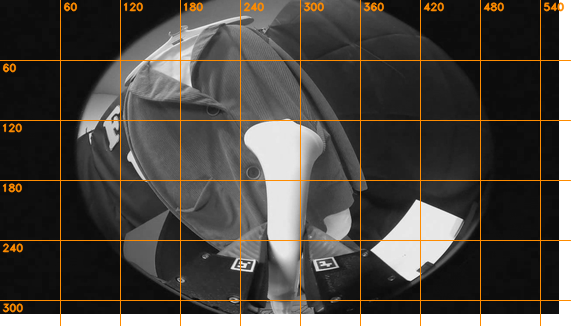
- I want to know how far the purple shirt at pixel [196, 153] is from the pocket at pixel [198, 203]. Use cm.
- about 9.5 cm
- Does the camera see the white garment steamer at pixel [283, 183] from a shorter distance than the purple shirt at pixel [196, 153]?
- yep
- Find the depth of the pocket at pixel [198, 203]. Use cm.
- about 19.9 cm
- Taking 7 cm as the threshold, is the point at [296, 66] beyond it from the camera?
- yep
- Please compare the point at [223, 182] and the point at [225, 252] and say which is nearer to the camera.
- the point at [225, 252]
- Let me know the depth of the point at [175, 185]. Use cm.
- about 18.6 cm
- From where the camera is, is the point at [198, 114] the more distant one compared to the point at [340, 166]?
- nope
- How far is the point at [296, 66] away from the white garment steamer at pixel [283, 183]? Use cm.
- about 18.7 cm
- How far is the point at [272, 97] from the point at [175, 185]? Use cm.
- about 21.6 cm
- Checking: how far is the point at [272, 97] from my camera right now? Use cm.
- about 17.0 cm
